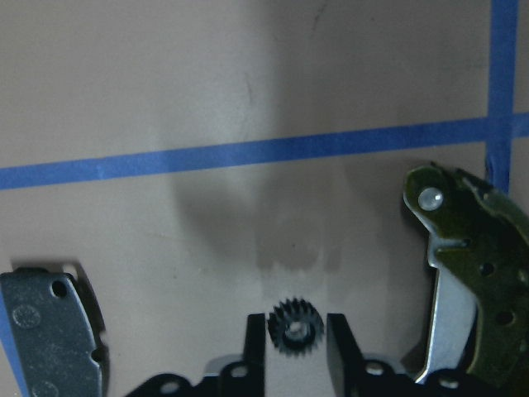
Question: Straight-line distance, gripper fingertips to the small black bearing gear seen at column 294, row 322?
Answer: 0.8 centimetres

